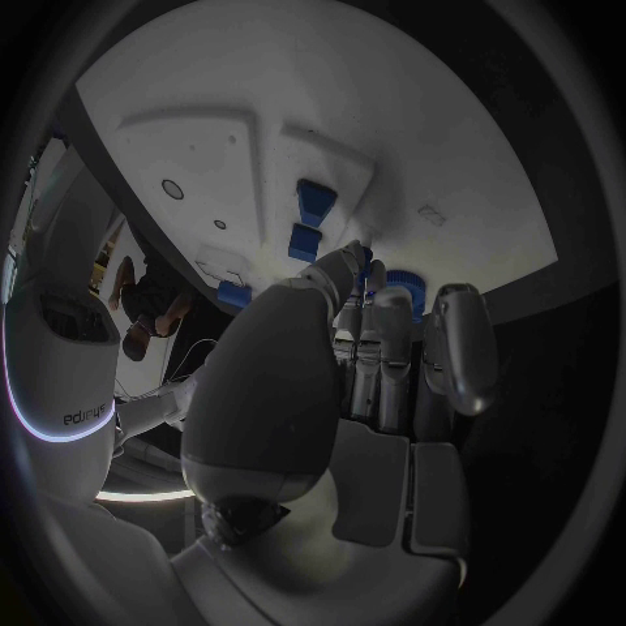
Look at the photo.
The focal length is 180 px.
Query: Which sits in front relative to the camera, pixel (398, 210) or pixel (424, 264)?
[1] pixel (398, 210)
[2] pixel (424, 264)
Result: 1
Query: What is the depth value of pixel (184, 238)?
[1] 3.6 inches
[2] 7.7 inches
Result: 2
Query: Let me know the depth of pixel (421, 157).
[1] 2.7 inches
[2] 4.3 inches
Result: 1
